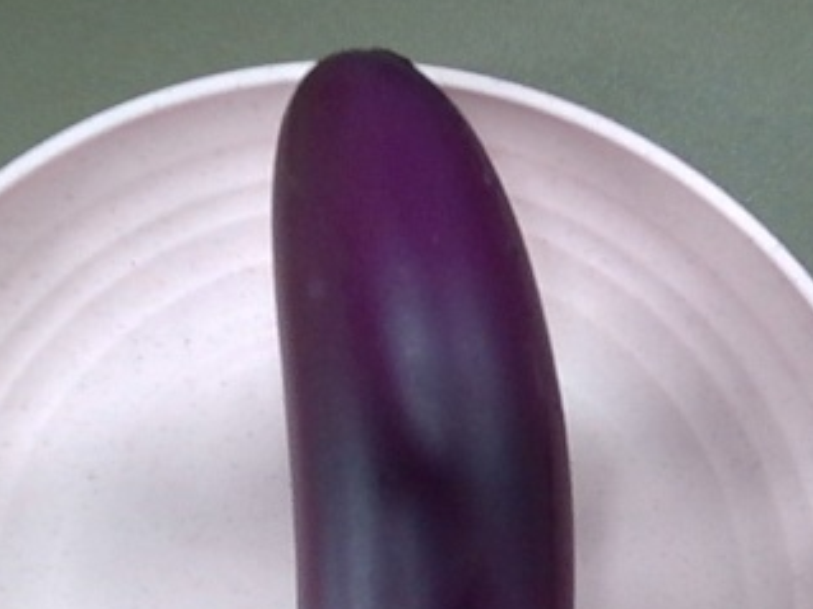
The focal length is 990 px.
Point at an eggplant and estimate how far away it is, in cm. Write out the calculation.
Position in the image: (421, 393)
Edge pixels: (297, 533), (570, 528)
Apparent span = √((570 − 297)² + (533 − 528)²) = 273 px
Actual span ≈ 3.8 cm
Distance = focal length × actual span / apparent span = 990 × 3.8 / 273 = 13.8 cm
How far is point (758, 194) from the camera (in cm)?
18.8
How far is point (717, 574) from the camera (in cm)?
17.9
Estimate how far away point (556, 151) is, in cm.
16.3
